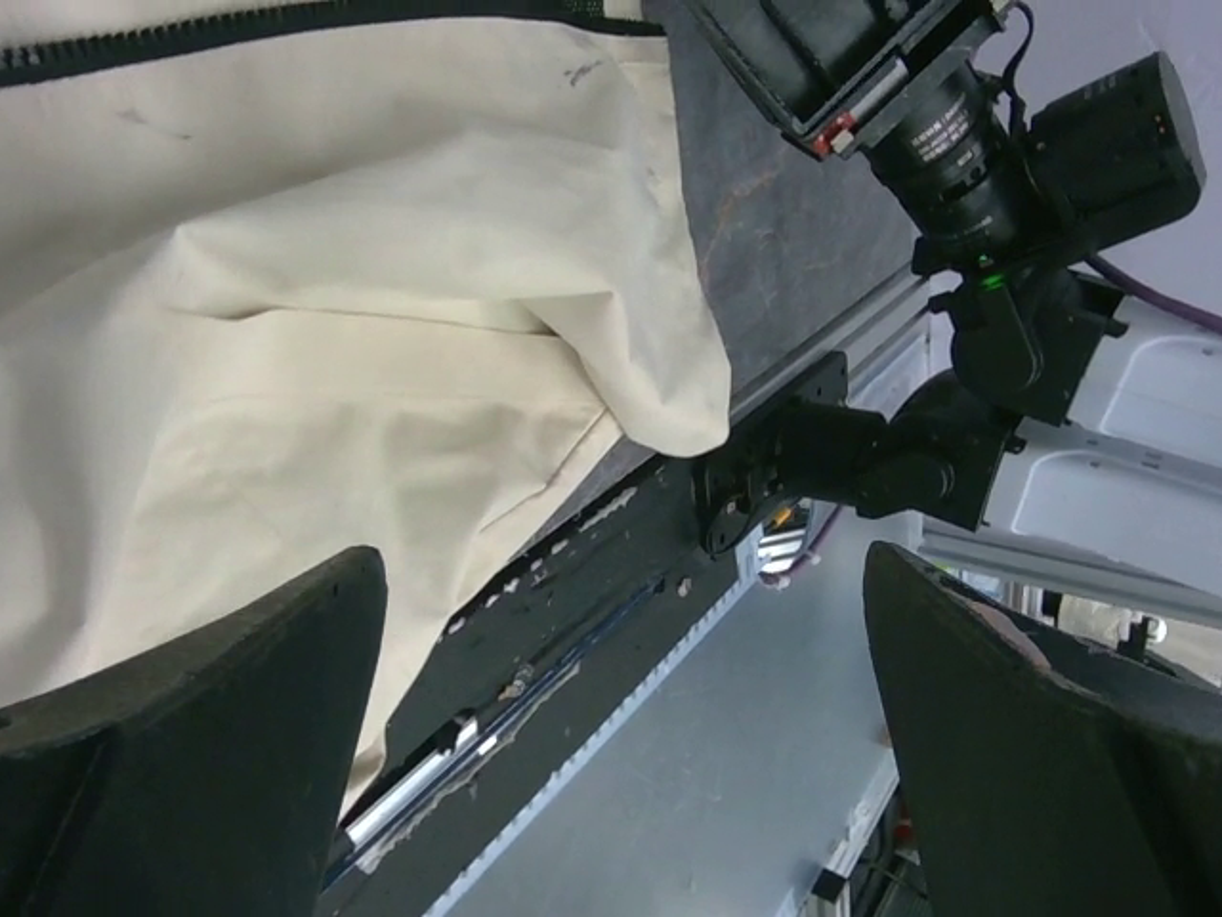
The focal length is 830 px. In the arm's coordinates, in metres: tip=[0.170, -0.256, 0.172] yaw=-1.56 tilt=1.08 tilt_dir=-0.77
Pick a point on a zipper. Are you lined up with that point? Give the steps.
Zipper: pixel (96, 48)
Going straight down, the gripper lands at: (247, 471)
Gap right in the picture ≈ -0.023 m
Gap up in the picture ≈ 0.105 m
Picture right, in the arm's axes = (cos(yaw), sin(yaw)) = (cos(-1.56), sin(-1.56)) = (0.011, -1.000)
Picture up, in the arm's axes = (-sin(yaw), cos(yaw)) = (1.000, 0.011)
Move = gap right · picture right + gap up · picture up = -0.023 · (0.011, -1.000) + 0.105 · (1.000, 0.011) = (0.105, 0.024) m
Target = tip + move = (0.170, -0.256) + (0.105, 0.024) = (0.275, -0.232) m
Length of the move = √(0.105² + 0.024²) = 0.108 m
Lined up (within 0.02 m)? 0.108 ≥ 0.02, so no
